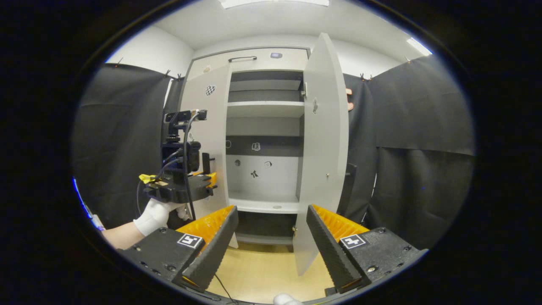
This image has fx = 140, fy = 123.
Q: Who's closer to the camera, point column 305, row 159 or point column 258, row 84?
A: Point column 305, row 159.
Q: Distance from point column 360, row 219 to point column 242, row 188? Report lengths in inches.
A: It comes to 45.2 inches.
Q: Depth of point column 360, row 219 minus depth of point column 172, row 233? Report lengths in inches.
A: Approximately 36.0 inches.
